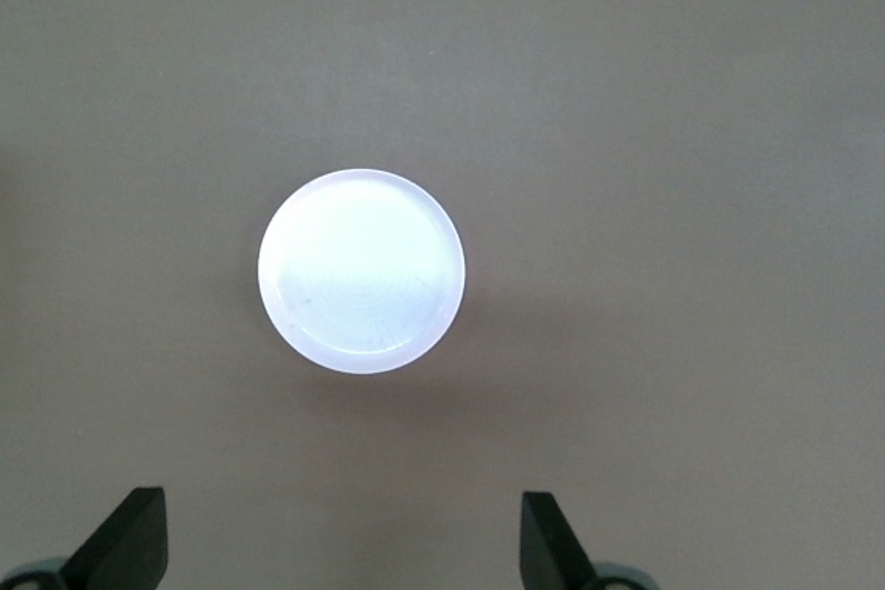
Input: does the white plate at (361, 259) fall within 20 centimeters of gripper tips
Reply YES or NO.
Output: NO
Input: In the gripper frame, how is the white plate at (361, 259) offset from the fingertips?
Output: 1.0 centimeters to the left, then 3.9 centimeters up, then 39.1 centimeters forward
